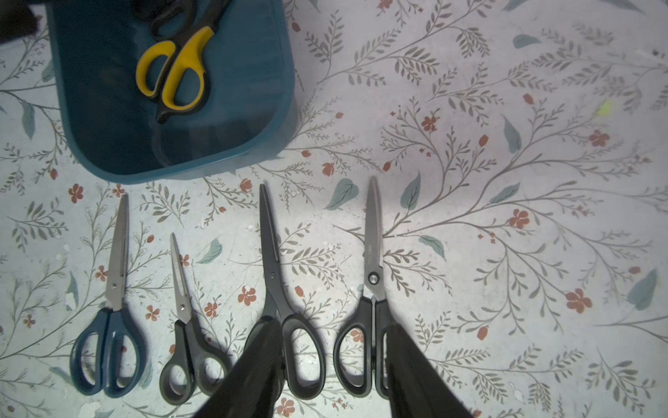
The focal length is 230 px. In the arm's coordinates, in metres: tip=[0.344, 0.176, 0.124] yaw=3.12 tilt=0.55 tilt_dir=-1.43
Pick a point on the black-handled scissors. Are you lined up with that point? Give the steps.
Black-handled scissors: at (372, 307)
Going straight down, the gripper lands at: (344, 277)
Gap right in the image ~ 0.023 m
Gap up in the image ~ -0.021 m
Image right, in the arm's axes = (cos(yaw), sin(yaw)) = (cos(3.12), sin(3.12)) = (-1.000, 0.022)
Image up, in the arm's axes = (-sin(yaw), cos(yaw)) = (-0.022, -1.000)
Move = gap right * image right + gap up * image up = 0.023 * (-1.000, 0.022) + (-0.021) * (-0.022, -1.000) = (-0.023, 0.022) m
Goal = tip + move = (0.344, 0.176) + (-0.023, 0.022) = (0.321, 0.198) m
Distance to move = sqrt((-0.023)**2 + 0.022**2) = 0.032 m
Lined up (within 0.02 m)? 0.032 >= 0.02, so no
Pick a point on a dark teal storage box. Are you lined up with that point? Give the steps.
Dark teal storage box: at (130, 150)
Going straight down, the gripper lands at: (344, 277)
Gap right in the image ~ -0.190 m
Gap up in the image ~ 0.104 m
Image right, in the arm's axes = (cos(yaw), sin(yaw)) = (cos(3.12), sin(3.12)) = (-1.000, 0.022)
Image up, in the arm's axes = (-sin(yaw), cos(yaw)) = (-0.022, -1.000)
Move = gap right * image right + gap up * image up = -0.190 * (-1.000, 0.022) + 0.104 * (-0.022, -1.000) = (0.188, -0.108) m
Goal = tip + move = (0.344, 0.176) + (0.188, -0.108) = (0.532, 0.068) m
Distance to move = sqrt(0.188**2 + (-0.108)**2) = 0.217 m
Lined up (within 0.02 m)? 0.217 >= 0.02, so no
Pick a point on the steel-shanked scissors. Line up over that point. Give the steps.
Steel-shanked scissors: at (112, 324)
Going straight down, the gripper lands at: (344, 277)
Gap right in the image ~ -0.212 m
Gap up in the image ~ -0.044 m
Image right, in the arm's axes = (cos(yaw), sin(yaw)) = (cos(3.12), sin(3.12)) = (-1.000, 0.022)
Image up, in the arm's axes = (-sin(yaw), cos(yaw)) = (-0.022, -1.000)
Move = gap right * image right + gap up * image up = -0.212 * (-1.000, 0.022) + (-0.044) * (-0.022, -1.000) = (0.213, 0.039) m
Goal = tip + move = (0.344, 0.176) + (0.213, 0.039) = (0.557, 0.215) m
Distance to move = sqrt(0.213**2 + 0.039**2) = 0.217 m
Lined up to begin with (within 0.02 m)? 0.217 >= 0.02, so no
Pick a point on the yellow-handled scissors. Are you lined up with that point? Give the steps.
Yellow-handled scissors: at (182, 48)
Going straight down, the gripper lands at: (344, 277)
Gap right in the image ~ -0.158 m
Gap up in the image ~ 0.202 m
Image right, in the arm's axes = (cos(yaw), sin(yaw)) = (cos(3.12), sin(3.12)) = (-1.000, 0.022)
Image up, in the arm's axes = (-sin(yaw), cos(yaw)) = (-0.022, -1.000)
Move = gap right * image right + gap up * image up = -0.158 * (-1.000, 0.022) + 0.202 * (-0.022, -1.000) = (0.154, -0.205) m
Goal = tip + move = (0.344, 0.176) + (0.154, -0.205) = (0.498, -0.029) m
Distance to move = sqrt(0.154**2 + (-0.205)**2) = 0.256 m
Lined up (within 0.02 m)? 0.256 >= 0.02, so no
